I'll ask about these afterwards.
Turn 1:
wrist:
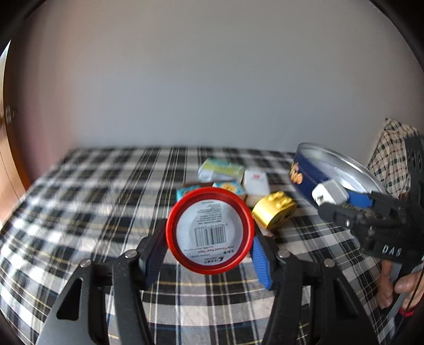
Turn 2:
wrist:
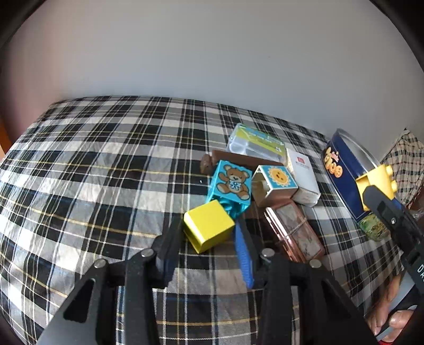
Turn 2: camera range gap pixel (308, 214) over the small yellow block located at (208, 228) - 64 millimetres
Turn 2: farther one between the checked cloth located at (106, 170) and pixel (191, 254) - The checked cloth located at (106, 170)
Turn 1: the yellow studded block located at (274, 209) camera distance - 191 millimetres
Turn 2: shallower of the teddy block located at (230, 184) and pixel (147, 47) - The teddy block located at (230, 184)
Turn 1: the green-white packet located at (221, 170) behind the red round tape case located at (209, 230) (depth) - 192 millimetres
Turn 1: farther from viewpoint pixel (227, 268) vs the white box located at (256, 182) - The white box located at (256, 182)
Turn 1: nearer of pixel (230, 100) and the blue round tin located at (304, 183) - The blue round tin located at (304, 183)
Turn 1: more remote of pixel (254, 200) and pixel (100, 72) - Pixel (100, 72)
